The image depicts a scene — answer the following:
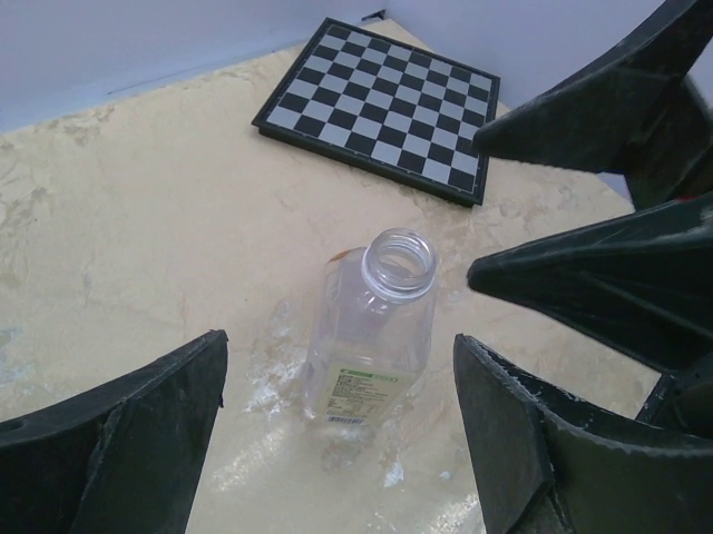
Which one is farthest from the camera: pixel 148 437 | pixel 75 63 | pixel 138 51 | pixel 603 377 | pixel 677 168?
pixel 138 51

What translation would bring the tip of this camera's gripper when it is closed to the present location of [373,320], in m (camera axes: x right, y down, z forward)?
(0.014, 0.005, 0.107)

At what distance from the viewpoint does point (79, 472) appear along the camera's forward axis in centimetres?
6.9

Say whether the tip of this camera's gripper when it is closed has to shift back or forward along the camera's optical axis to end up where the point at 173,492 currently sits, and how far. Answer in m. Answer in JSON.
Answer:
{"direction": "back", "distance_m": 0.044}

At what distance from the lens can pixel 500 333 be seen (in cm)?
48.8

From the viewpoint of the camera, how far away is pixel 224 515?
341mm

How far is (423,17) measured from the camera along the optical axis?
31.33 inches

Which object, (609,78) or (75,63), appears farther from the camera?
(75,63)

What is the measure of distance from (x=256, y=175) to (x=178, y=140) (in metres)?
0.11

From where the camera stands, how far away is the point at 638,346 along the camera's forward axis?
15.2cm

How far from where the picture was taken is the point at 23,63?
1.617 feet

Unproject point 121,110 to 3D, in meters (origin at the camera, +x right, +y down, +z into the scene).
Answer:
(-0.310, -0.205, 0.552)

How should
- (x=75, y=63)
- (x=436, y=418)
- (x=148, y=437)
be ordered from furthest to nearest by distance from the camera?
(x=75, y=63) > (x=436, y=418) > (x=148, y=437)

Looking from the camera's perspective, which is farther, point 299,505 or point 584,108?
point 299,505

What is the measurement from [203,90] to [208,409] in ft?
1.92

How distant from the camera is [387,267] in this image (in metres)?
0.24

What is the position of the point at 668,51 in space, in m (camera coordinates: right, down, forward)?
(0.123, -0.088, 0.173)

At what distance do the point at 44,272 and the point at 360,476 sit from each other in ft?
1.17

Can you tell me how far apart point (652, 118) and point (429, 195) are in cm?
39.2

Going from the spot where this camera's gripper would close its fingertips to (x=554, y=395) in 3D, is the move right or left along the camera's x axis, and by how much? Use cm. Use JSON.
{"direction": "right", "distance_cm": 4.9}

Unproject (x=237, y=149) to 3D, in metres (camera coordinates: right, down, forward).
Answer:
(-0.161, -0.155, 0.555)

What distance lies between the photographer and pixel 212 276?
45.2cm

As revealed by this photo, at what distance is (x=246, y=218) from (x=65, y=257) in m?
0.18

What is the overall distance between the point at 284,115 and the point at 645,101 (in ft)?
1.54

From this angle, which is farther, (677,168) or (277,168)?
(277,168)

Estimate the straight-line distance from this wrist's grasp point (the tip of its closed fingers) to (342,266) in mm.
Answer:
120

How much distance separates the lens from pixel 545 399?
89 millimetres
